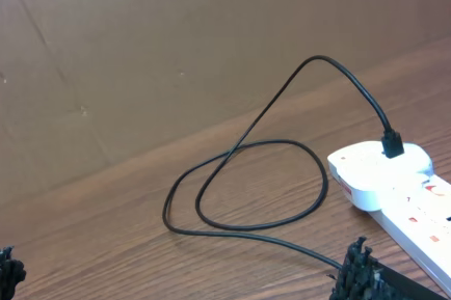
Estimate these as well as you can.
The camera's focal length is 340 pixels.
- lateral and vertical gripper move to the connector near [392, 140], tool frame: 17.6 cm right and 4.2 cm down
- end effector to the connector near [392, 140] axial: 18.3 cm
